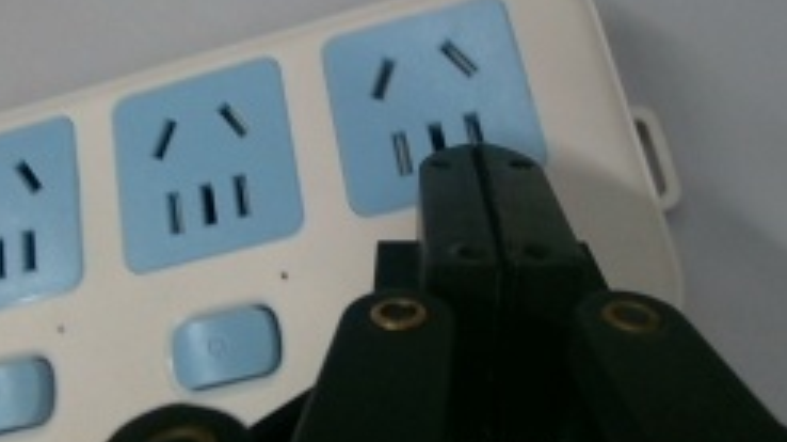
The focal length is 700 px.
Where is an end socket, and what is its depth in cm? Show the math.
Location: (430, 104)
Endpoints: (337, 131), (525, 79)
Span in pixels = sqrt((525 - 337)^2 + (131 - 79)^2) = 195 px
Physical span: about 3.3 cm
Distance = focal length * physical span / span in pixels = 700 * 3.3 / 195 = 11.8 cm
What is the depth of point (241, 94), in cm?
12.6
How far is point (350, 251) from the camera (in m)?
0.115
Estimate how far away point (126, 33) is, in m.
0.169
